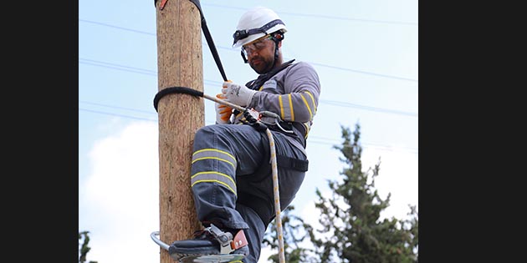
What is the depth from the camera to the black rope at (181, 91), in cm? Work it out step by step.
Edge pixels: (154, 108), (202, 92)
Real size across the line of sight ≈ 23.2 cm
Size in pixels = √((202 − 154)² + (108 − 92)²) = 51 px
Focal length ≈ 1280 px
Distance from the camera = focal length × real size ÷ size in pixels = 1280 × 23.2 ÷ 51 = 582.3 cm
